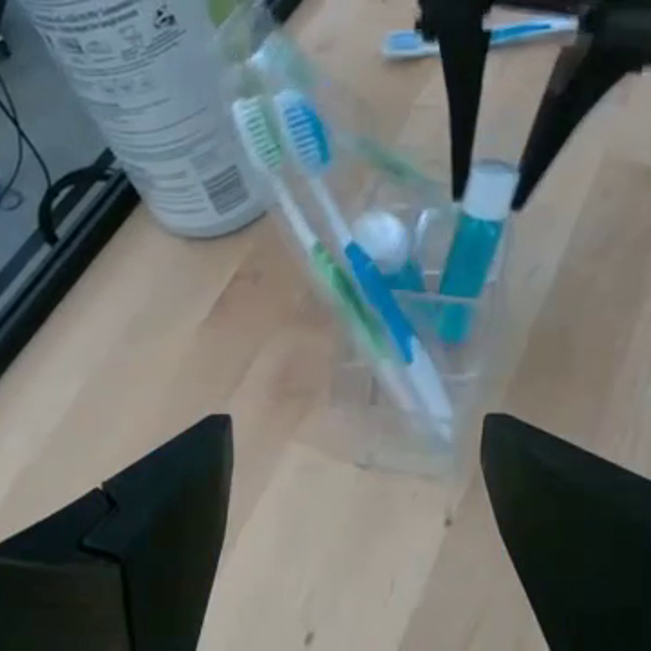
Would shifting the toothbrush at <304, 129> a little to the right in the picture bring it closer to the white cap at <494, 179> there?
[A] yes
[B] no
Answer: A
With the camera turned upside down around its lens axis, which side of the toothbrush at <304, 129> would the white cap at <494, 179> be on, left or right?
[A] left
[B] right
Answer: A
